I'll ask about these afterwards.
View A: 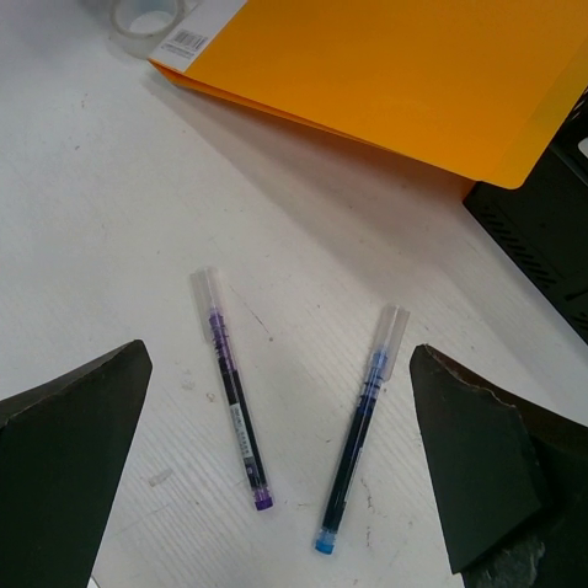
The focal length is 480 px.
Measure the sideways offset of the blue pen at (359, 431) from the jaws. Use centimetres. right: 4.0
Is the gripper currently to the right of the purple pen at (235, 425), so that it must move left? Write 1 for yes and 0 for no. 1
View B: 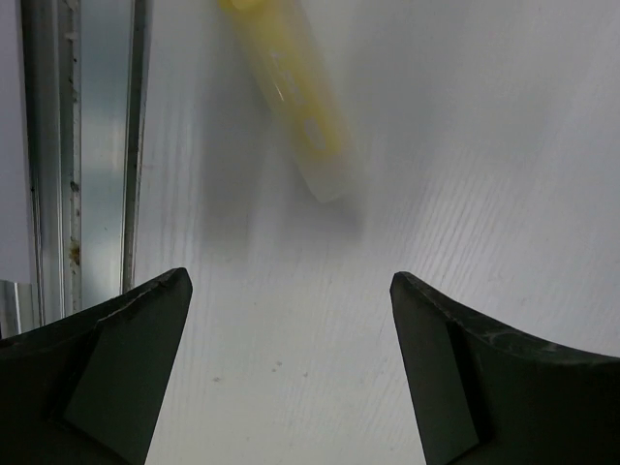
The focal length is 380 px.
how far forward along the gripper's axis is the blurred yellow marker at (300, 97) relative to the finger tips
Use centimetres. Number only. 4.7
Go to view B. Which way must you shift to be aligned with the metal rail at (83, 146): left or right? left
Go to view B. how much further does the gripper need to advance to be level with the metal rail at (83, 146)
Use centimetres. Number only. 5.0
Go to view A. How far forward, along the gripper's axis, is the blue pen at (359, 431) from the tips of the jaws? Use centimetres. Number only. 3.2
